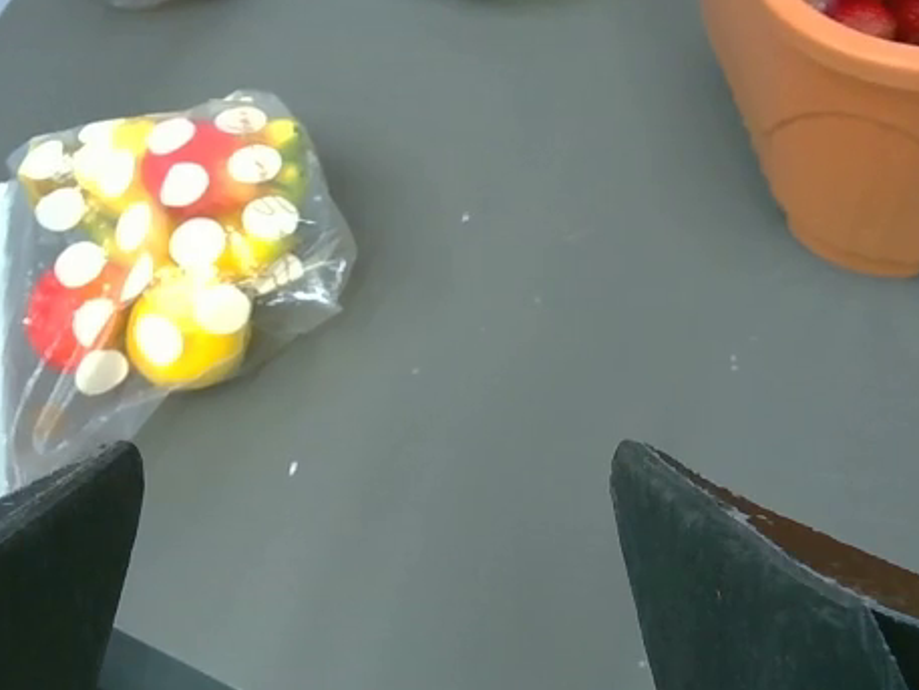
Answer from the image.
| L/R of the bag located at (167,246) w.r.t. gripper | Left |
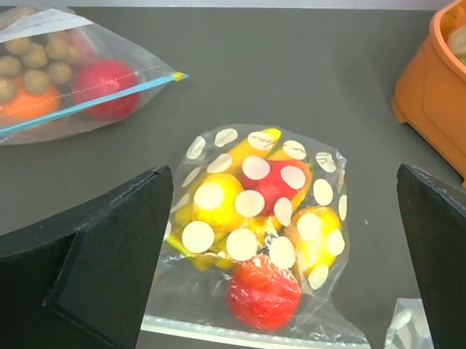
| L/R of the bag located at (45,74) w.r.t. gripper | Left |
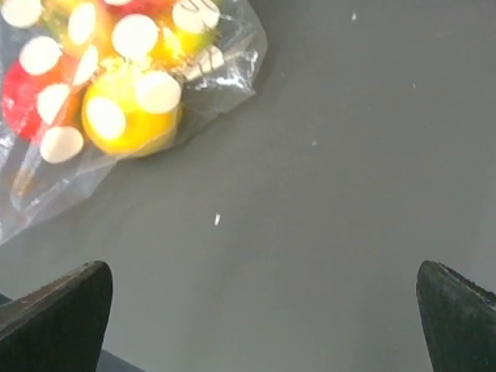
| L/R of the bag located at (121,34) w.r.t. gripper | Left |
